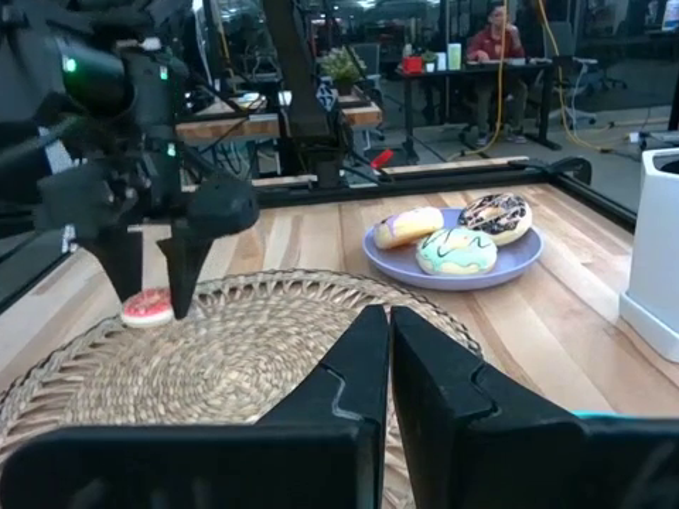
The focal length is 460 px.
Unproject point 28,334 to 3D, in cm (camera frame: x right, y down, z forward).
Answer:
(-30.3, 7.8, 45.5)

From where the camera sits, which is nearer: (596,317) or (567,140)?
(596,317)

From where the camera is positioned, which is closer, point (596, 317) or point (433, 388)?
point (433, 388)

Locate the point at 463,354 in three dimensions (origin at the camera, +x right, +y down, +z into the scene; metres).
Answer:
(0.021, 0.017, 0.079)

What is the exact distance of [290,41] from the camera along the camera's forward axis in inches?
23.85

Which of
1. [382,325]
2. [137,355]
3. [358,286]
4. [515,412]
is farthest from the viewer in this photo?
[358,286]

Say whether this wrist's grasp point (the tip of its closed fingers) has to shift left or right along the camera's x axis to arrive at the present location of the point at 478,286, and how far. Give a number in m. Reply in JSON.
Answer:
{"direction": "right", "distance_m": 0.121}

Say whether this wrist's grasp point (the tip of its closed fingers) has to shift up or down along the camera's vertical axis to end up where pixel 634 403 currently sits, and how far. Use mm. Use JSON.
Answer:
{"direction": "down", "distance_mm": 81}

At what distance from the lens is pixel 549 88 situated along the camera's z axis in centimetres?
377.0

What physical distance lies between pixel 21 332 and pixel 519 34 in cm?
402.0

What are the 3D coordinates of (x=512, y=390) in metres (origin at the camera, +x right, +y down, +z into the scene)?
(0.025, 0.020, 0.066)

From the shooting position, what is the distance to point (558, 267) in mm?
481

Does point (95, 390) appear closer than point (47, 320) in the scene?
Yes

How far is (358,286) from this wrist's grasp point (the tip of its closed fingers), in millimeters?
365

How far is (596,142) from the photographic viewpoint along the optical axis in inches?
154.70

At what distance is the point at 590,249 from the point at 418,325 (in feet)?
1.638

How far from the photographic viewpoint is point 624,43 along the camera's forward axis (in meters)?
3.737

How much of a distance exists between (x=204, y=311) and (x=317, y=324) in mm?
117

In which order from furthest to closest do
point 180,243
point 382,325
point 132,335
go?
point 132,335 → point 180,243 → point 382,325

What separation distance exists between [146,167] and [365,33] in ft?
11.392

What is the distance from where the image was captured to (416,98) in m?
3.758

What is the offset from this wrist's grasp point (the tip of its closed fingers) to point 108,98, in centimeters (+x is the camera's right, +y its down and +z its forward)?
(-17.0, -12.5, 20.6)

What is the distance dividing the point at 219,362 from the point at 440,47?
143.30 inches

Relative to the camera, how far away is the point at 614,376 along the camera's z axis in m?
0.325

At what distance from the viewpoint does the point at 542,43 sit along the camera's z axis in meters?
3.637

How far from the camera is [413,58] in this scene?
11.363 ft

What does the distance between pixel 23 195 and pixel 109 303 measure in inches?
17.78
